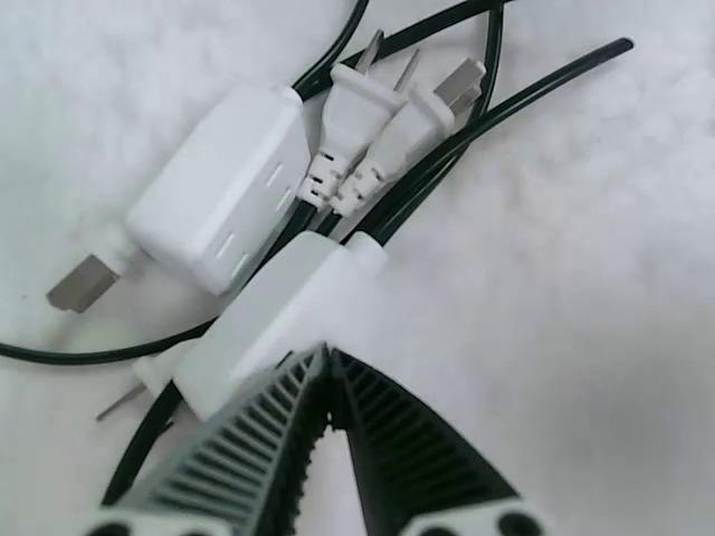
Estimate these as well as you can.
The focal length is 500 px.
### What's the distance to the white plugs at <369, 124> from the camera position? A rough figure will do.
~136 millimeters

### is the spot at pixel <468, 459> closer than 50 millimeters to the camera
No

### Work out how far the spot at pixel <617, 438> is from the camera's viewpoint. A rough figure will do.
~130 millimeters

